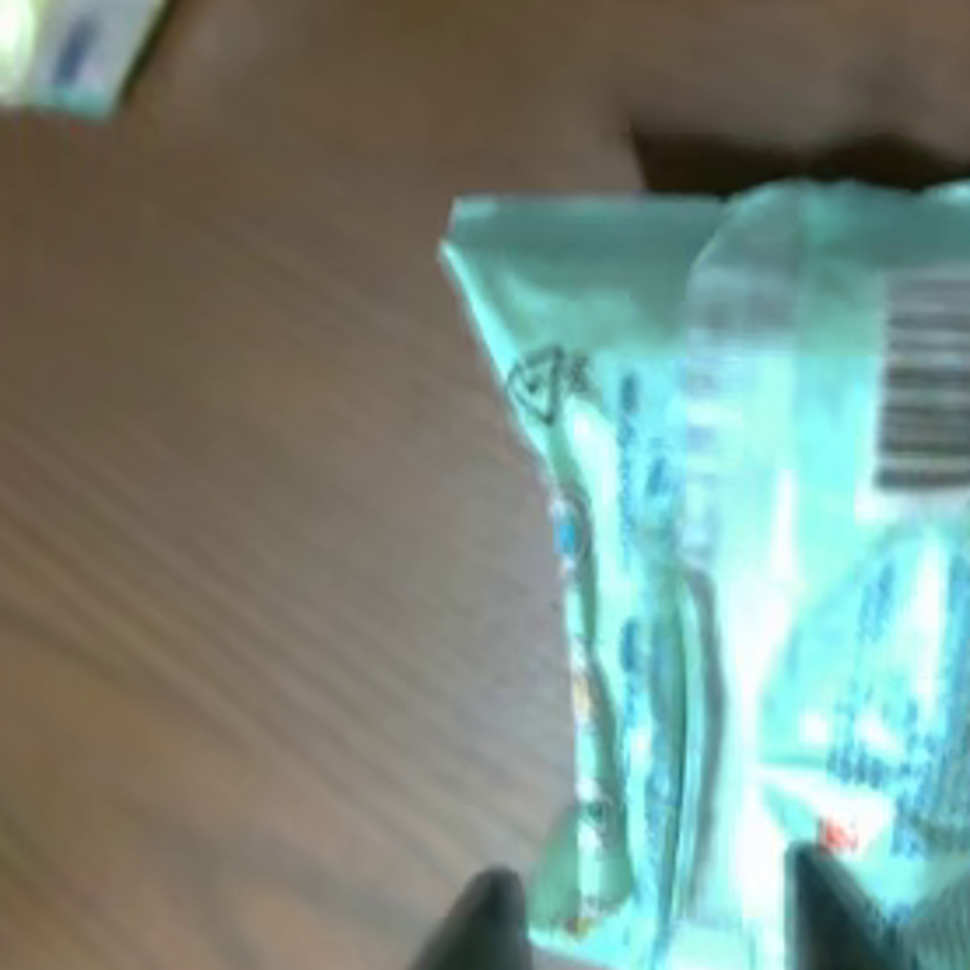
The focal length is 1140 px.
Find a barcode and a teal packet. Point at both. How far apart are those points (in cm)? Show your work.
Barcode: at (954, 309), depth ≈ 11.9 cm
Teal packet: at (814, 362), depth ≈ 11.9 cm
Offset in the image plane ≈ 1.6 cm
Depth offset = 11.9 − 11.9 = 0.0 cm
Distance = √(offset in the image plane² + depth offset²) = √(1.6² + 0.0²) = 1.6 cm
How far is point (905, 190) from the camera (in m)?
0.143
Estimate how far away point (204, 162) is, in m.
0.188
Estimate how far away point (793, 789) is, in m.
0.135
